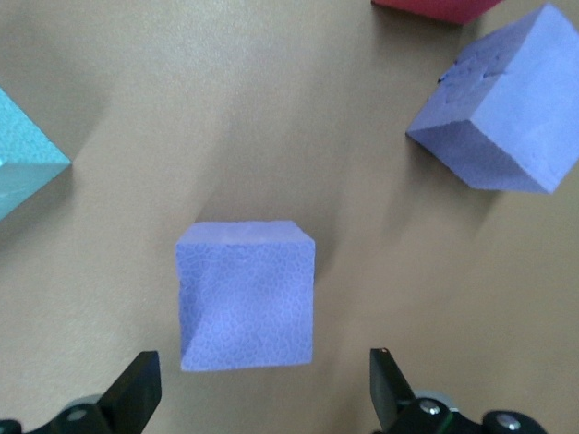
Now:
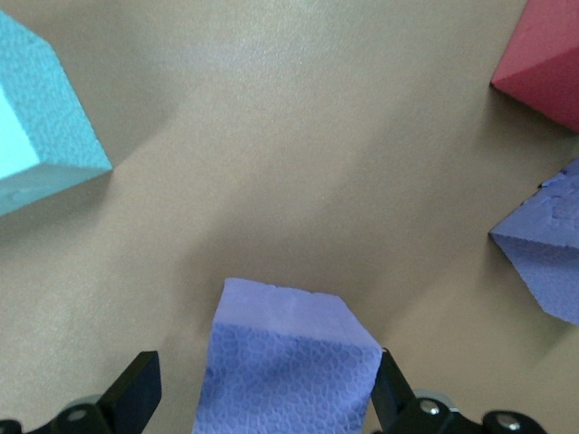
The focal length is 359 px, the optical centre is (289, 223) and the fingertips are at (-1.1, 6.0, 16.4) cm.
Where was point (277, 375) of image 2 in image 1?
[235, 277]
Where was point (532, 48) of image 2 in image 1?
out of view
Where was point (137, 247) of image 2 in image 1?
[113, 222]
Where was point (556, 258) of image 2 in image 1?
[450, 135]
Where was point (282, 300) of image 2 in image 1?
[238, 228]
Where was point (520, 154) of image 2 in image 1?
[414, 57]
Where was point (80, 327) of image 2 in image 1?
[88, 299]
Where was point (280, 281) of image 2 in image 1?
[240, 218]
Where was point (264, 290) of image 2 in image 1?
[225, 225]
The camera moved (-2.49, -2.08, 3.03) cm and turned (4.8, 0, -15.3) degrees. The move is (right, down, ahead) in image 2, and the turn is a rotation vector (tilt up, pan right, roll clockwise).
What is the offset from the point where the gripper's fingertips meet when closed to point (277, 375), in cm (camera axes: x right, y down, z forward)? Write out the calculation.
Same point in image 1: (235, 277)
Lens distortion: small
Without the rotation = (235, 277) rotated by (-4.8, 0, 15.3) degrees = (218, 291)
Shift in y = 291 − 375 = -84 px
Pixels from centre = 291 − 223 = 68 px
Depth = (focal length × move down − pixels from centre × move ahead) ÷ shift = (359 × (-2.08) − 68 × 3.03) ÷ (-84) = (-746.72 − 206.04) ÷ (-84) = -952.76 ÷ (-84) = 11.3 cm
Right of the camera = (x − centre x) × depth ÷ focal length = (277 − 289) × 11.3 ÷ 359 = -0.4 cm
Down from the camera = (y − centre y) × depth ÷ focal length = (375 − 223) × 11.3 ÷ 359 = 4.8 cm
From the fingertips = (right, down, depth) − fingertips = (-0.4, 4.8, 11.3) − (-1.1, 6.0, 16.4) = (0.7, -1.2, -5.1) cm
Is that point where the fingertips would close? maybe
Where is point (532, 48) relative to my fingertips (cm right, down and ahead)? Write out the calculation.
Same point in image 1: out of view, so can't triangulate
Estimated depth ≈ 15.4 cm
Right of the camera ≈ 10.6 cm
Down from the camera ≈ -7.6 cm
From the fingertips = (right, down, depth) − fingertips = (10.6, -7.6, 15.4) − (-1.1, 6.0, 16.4) = (11.7, -13.6, -1.0) cm
Is that point where the fingertips would close? no
